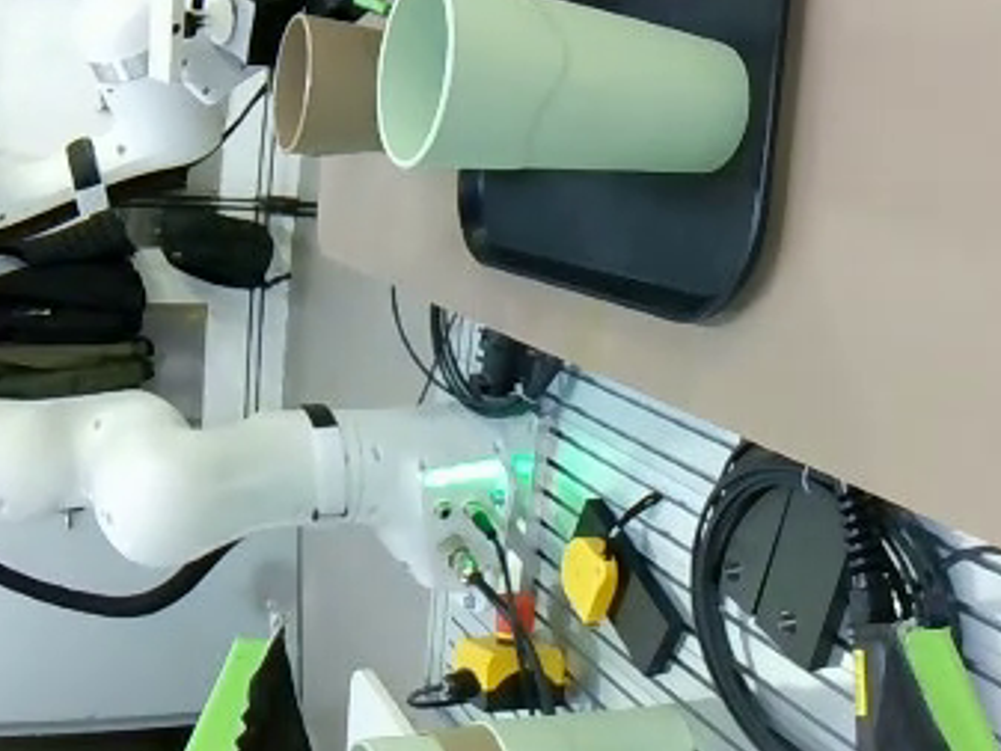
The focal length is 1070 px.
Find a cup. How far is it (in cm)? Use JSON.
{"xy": [503, 78], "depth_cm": 42.3}
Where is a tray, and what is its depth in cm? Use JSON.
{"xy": [666, 247], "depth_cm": 55.8}
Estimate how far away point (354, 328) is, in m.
3.73
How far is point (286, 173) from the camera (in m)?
4.12
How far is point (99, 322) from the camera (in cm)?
367.9
